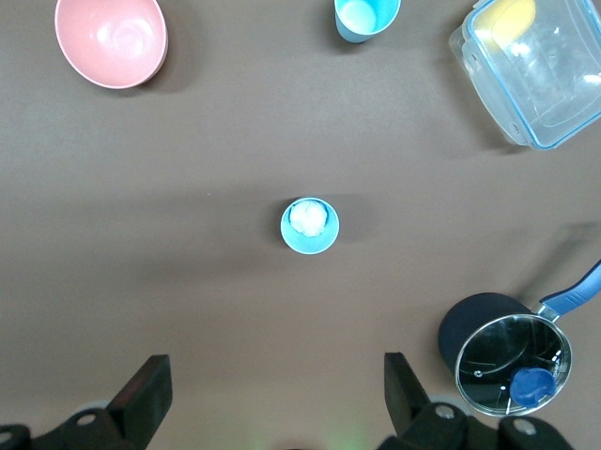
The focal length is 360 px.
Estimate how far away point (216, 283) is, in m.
0.583
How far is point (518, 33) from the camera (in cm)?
44.6
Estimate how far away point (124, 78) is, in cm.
49.3
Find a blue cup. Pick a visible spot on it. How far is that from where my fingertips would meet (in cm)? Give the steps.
Where the fingertips would meet: pixel (278, 358), depth: about 16.4 cm
Blue cup: pixel (362, 19), depth: about 48.6 cm
Forward = object depth - fingertip depth = 48.6 - 16.4 = 32.2 cm
Right of the fingertips: about 9.0 cm
Down from the fingertips: about -33.9 cm
Distance = sqrt(forward^2 + right^2 + down^2) = sqrt(32.2^2 + 9.0^2 + (-33.9)^2) = 47.6 cm
